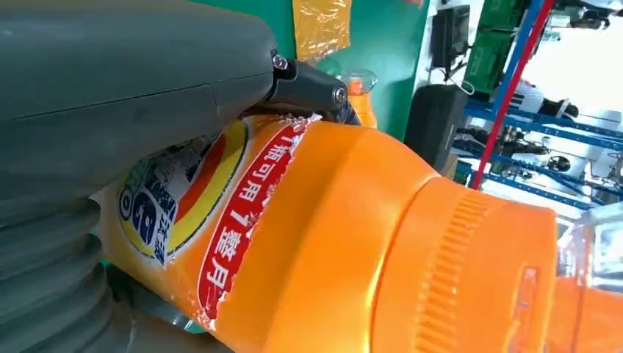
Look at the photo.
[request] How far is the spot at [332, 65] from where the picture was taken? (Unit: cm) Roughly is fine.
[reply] 43 centimetres
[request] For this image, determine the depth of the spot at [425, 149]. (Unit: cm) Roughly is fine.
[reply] 75 centimetres
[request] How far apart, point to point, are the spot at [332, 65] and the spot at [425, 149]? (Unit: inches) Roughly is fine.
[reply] 16 inches
